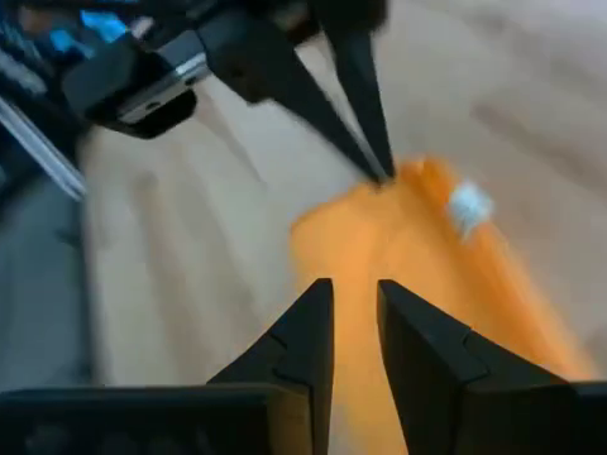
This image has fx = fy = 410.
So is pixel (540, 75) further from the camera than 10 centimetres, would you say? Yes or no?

Yes.

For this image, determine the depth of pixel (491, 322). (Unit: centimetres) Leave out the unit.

18.2

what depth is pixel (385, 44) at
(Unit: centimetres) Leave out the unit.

32.0

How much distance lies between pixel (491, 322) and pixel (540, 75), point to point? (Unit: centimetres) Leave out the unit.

15.1

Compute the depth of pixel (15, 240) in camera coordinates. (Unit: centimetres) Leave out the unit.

52.7

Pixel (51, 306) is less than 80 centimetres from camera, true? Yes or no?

Yes.

